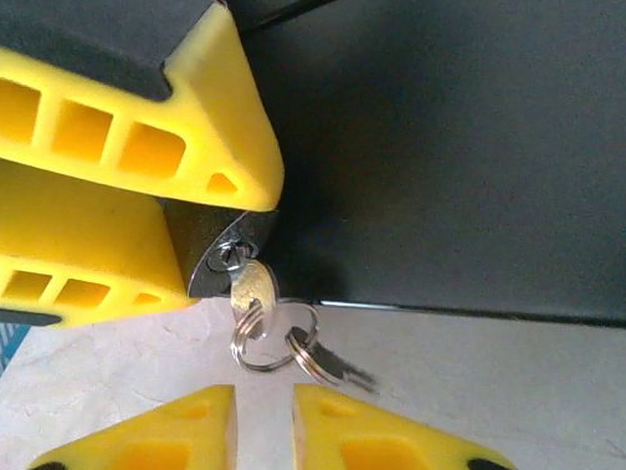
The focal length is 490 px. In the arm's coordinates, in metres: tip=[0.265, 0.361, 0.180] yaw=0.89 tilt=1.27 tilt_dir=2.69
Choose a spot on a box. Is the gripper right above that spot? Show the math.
Box: at (460, 112)
Going straight down, the gripper lands: below the image
Error right in the image ≈ 0.053 m
Error up in the image ≈ 0.033 m
Image right, in the arm's axes = (cos(yaw), sin(yaw)) = (cos(0.89), sin(0.89)) = (0.629, 0.777)
Image up, in the arm's axes = (-sin(yaw), cos(yaw)) = (-0.777, 0.629)
Move = error right · image right + error up · image up = 0.053 · (0.629, 0.777) + 0.033 · (-0.777, 0.629) = (0.008, 0.062) m
Goal = tip + move = (0.265, 0.361) + (0.008, 0.062) = (0.273, 0.423) m
Length of the move = √(0.008² + 0.062²) = 0.063 m
Lined up (within 0.02 m)? 0.063 ≥ 0.02, so no
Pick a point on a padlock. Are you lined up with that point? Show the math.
Padlock: at (217, 246)
Going straight down, the gripper lands: below the image
Error right in the image ≈ 0.000 m
Error up in the image ≈ 0.031 m
Image right, in the arm's axes = (cos(yaw), sin(yaw)) = (cos(0.89), sin(0.89)) = (0.629, 0.777)
Image up, in the arm's axes = (-sin(yaw), cos(yaw)) = (-0.777, 0.629)
Move = error right · image right + error up · image up = 0.000 · (0.629, 0.777) + 0.031 · (-0.777, 0.629) = (-0.024, 0.019) m
Goal = tip + move = (0.265, 0.361) + (-0.024, 0.019) = (0.241, 0.380) m
Length of the move = √((-0.024)² + 0.019²) = 0.031 m
Lined up (within 0.02 m)? 0.031 ≥ 0.02, so no
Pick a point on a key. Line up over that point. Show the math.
Key: at (255, 286)
Going straight down, the gripper lands: below the image
Error right in the image ≈ 0.003 m
Error up in the image ≈ 0.023 m
Image right, in the arm's axes = (cos(yaw), sin(yaw)) = (cos(0.89), sin(0.89)) = (0.629, 0.777)
Image up, in the arm's axes = (-sin(yaw), cos(yaw)) = (-0.777, 0.629)
Move = error right · image right + error up · image up = 0.003 · (0.629, 0.777) + 0.023 · (-0.777, 0.629) = (-0.016, 0.017) m
Goal = tip + move = (0.265, 0.361) + (-0.016, 0.017) = (0.249, 0.378) m
Length of the move = √((-0.016)² + 0.017²) = 0.023 m
Lined up before moving (within 0.02 m)? 0.023 ≥ 0.02, so no
